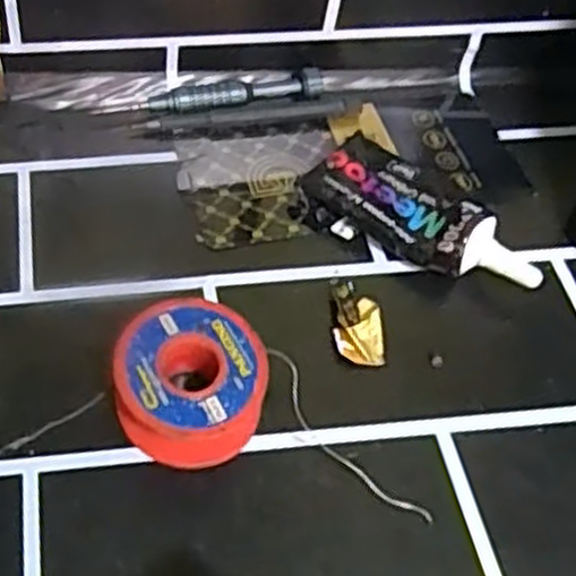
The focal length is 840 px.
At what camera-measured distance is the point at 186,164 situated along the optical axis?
0.389 metres

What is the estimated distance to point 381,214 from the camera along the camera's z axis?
14.66 inches

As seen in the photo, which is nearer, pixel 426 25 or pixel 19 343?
pixel 19 343

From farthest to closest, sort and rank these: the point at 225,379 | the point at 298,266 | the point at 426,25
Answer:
the point at 426,25
the point at 298,266
the point at 225,379

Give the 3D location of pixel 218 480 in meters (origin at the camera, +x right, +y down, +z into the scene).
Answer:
(-0.026, 0.067, 0.313)

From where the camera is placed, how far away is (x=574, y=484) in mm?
335

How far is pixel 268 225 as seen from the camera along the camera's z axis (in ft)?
1.237

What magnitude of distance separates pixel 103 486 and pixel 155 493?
19mm

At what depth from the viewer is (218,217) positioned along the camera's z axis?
0.374 meters

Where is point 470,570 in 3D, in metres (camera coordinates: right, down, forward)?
(0.057, 0.091, 0.311)

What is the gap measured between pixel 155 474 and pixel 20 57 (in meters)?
0.202

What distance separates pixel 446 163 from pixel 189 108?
124 mm

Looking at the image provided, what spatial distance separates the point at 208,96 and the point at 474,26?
13.5 centimetres

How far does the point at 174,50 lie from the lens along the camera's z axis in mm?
392

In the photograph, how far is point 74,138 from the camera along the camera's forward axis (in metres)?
0.381

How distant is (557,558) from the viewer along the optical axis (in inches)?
12.52

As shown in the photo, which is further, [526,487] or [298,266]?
[298,266]

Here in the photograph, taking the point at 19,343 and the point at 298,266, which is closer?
the point at 19,343

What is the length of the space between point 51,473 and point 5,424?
0.084 feet

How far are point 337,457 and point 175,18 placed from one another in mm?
204

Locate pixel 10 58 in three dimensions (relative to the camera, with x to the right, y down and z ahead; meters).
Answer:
(-0.132, -0.109, 0.378)

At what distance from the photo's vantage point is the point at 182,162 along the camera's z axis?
0.391 metres

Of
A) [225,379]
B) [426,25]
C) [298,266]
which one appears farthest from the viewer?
[426,25]
